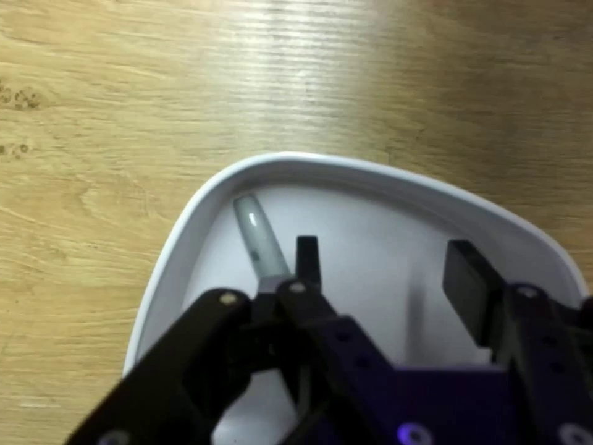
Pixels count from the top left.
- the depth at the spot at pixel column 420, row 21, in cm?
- approximately 22.9 centimetres
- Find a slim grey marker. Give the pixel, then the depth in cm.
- column 259, row 237, 21.5 centimetres
